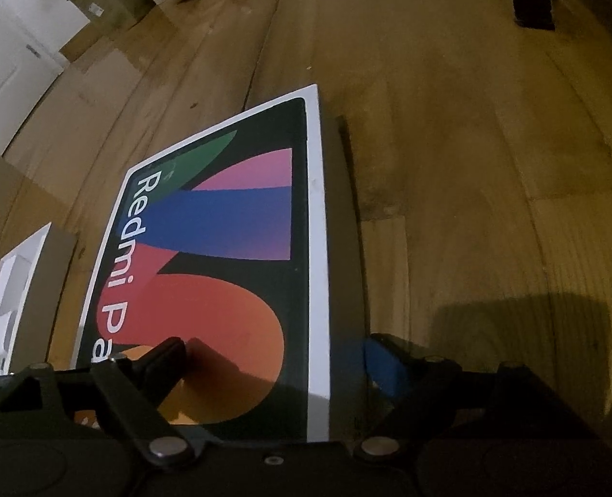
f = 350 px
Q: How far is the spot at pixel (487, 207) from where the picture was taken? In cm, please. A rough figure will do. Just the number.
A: 15
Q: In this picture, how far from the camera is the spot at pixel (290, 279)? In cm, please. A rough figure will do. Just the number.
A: 13
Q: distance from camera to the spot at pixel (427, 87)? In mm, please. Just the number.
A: 210
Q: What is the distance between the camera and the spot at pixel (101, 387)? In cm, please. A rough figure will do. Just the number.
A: 7
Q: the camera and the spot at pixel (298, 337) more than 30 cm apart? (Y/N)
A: N.
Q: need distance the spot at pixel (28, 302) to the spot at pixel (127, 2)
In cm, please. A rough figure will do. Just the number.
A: 91
